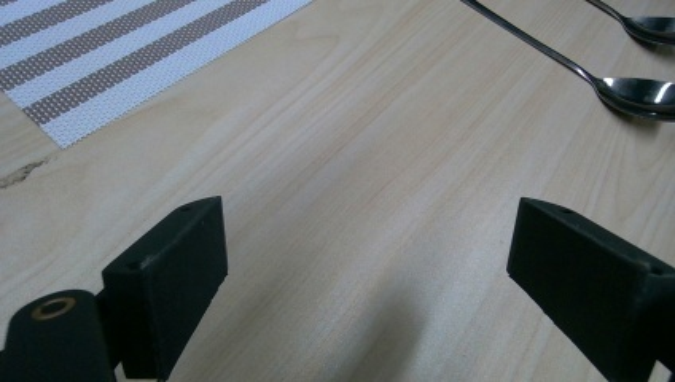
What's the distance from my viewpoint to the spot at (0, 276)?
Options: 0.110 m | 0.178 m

0.110 m

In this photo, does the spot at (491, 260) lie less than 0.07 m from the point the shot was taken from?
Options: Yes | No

No

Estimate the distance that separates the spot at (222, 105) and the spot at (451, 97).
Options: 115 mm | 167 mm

115 mm

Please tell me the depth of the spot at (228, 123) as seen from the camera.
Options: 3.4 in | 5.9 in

5.9 in

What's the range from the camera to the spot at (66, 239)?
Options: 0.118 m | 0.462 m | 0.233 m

0.118 m

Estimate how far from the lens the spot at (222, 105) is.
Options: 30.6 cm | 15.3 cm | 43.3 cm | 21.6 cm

15.3 cm

